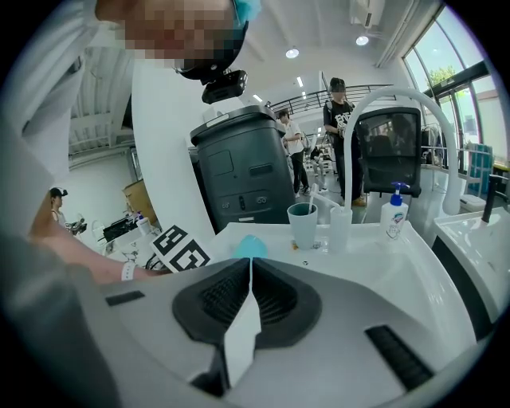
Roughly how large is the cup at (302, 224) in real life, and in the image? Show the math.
Real span ≈ 13.5 cm
Opposite edges: (302, 202), (302, 249)
Apparent span = 249 − 202 = 47 px
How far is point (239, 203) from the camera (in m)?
0.695
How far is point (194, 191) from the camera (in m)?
0.679
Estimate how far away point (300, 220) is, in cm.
28.8
